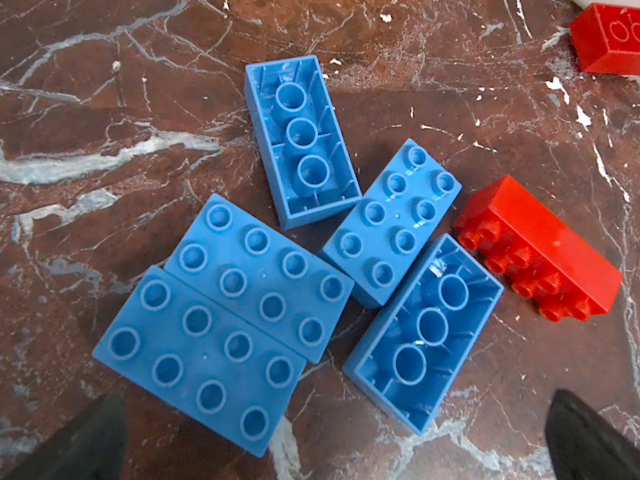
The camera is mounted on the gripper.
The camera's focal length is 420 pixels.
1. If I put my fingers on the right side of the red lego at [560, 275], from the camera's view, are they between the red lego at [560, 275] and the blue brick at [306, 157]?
No
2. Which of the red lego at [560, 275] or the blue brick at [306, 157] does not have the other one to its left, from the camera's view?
The blue brick
